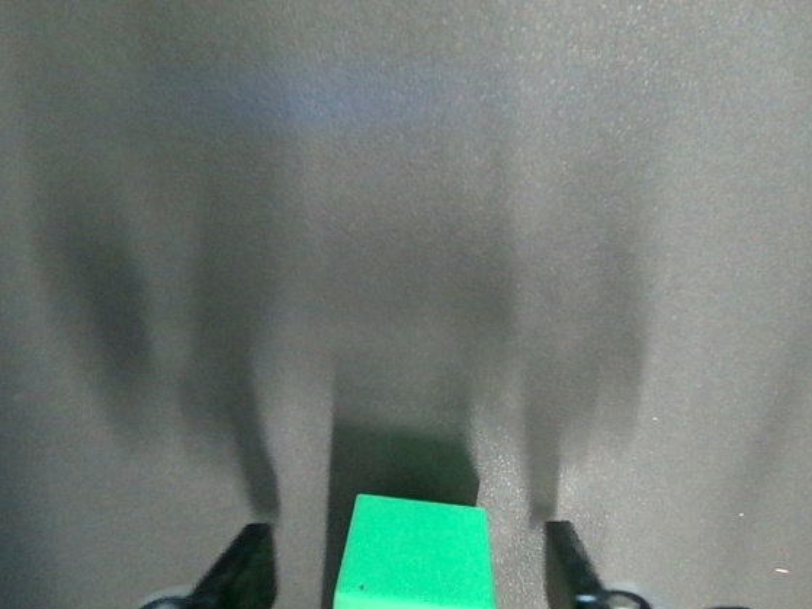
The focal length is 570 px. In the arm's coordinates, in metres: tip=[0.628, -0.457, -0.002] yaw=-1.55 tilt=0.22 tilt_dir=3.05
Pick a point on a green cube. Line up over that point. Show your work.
Green cube: at (414, 595)
Where the gripper would land: (410, 568)
Error right in the image ≈ 0.004 m
Error up in the image ≈ 0.023 m, after correcting for the viewing angle (in raw pixels, the point is below the landing spot)
Image right, in the arm's axes = (cos(yaw), sin(yaw)) = (cos(-1.55), sin(-1.55)) = (0.021, -1.000)
Image up, in the arm's axes = (-sin(yaw), cos(yaw)) = (1.000, 0.021)
Move = error right * image right + error up * image up = 0.004 * (0.021, -1.000) + 0.023 * (1.000, 0.021) = (0.023, -0.004) m
Goal = tip + move = (0.628, -0.457) + (0.023, -0.004) = (0.651, -0.461) m
Distance to move = sqrt(0.023^2 + (-0.004)^2) = 0.023 m
Lined up before moving (within 0.02 m)? 0.023 >= 0.02, so no
